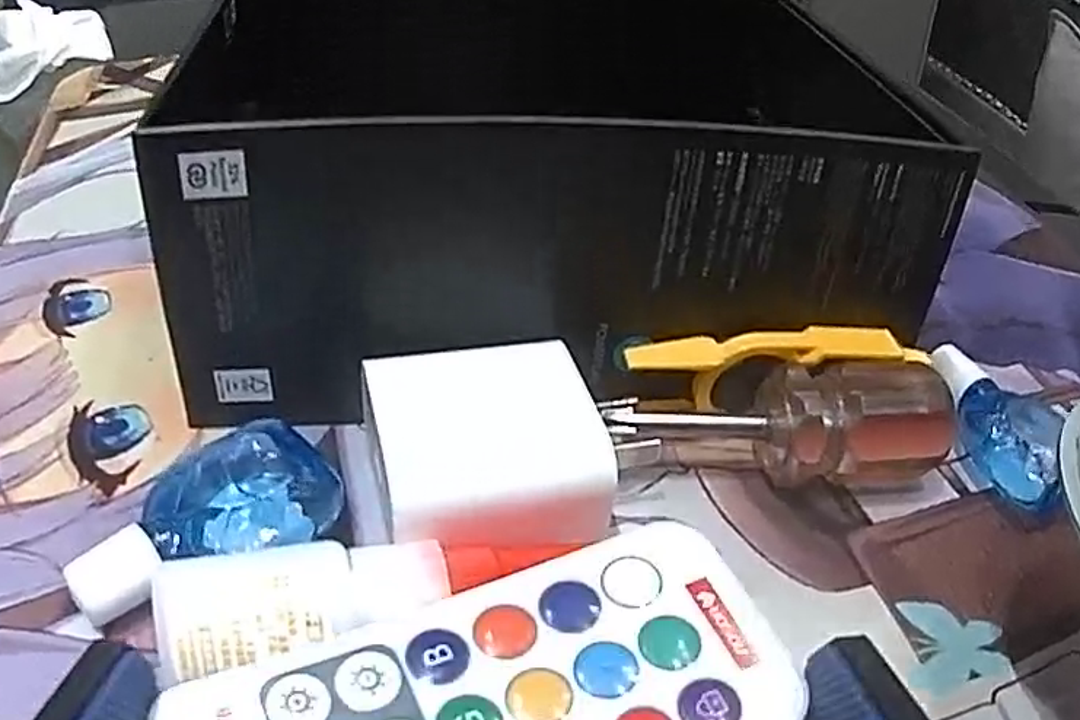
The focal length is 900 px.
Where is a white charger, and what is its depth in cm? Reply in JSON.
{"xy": [490, 439], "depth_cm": 16.1}
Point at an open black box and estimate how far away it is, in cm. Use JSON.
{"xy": [548, 220], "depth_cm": 17.1}
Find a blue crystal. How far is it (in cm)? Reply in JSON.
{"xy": [242, 490], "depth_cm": 16.4}
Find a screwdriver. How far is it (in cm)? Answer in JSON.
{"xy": [825, 424], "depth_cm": 17.8}
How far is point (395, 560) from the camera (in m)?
0.15
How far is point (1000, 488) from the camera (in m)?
0.19
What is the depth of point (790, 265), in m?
0.18
